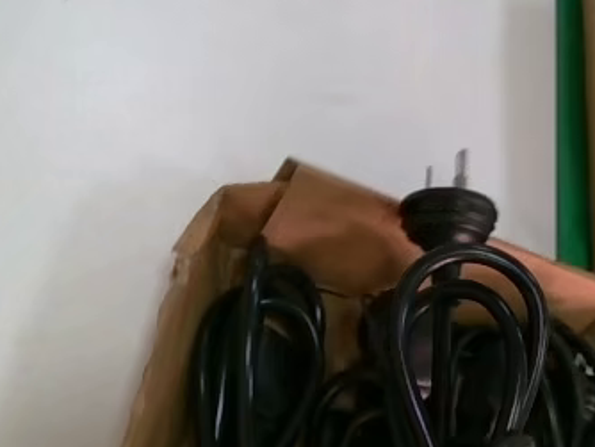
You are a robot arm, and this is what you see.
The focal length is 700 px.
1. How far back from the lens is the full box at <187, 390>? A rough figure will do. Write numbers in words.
twenty-six centimetres
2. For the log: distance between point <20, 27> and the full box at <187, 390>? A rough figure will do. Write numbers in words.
sixteen centimetres
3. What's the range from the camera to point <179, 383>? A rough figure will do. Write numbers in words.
twenty-five centimetres
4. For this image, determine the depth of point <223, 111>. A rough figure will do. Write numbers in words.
thirty-three centimetres
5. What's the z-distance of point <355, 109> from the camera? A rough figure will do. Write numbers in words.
thirty-six centimetres
